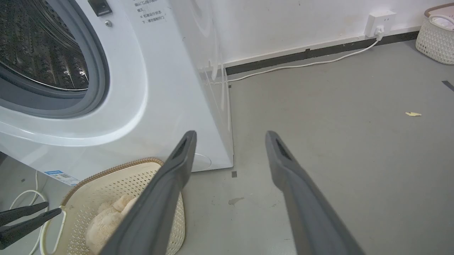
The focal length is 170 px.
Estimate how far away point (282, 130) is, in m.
0.614
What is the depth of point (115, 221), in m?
0.378
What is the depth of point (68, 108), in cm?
35.6
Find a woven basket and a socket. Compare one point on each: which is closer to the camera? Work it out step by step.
Woven basket: pixel (123, 180), depth ≈ 49.3 cm
Socket: pixel (382, 18), depth ≈ 67.3 cm
Compare the depths: 49.3 < 67.3
Closer to the camera: woven basket
